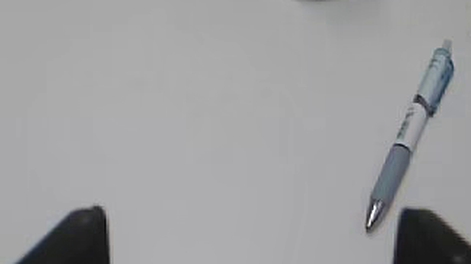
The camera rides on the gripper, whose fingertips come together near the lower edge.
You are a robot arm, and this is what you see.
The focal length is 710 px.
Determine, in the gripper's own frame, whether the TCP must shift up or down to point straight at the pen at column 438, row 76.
It's down.
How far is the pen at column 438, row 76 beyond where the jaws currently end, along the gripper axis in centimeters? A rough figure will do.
31 centimeters in the pointing direction.
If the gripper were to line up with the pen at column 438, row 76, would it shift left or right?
Right, no doubt.
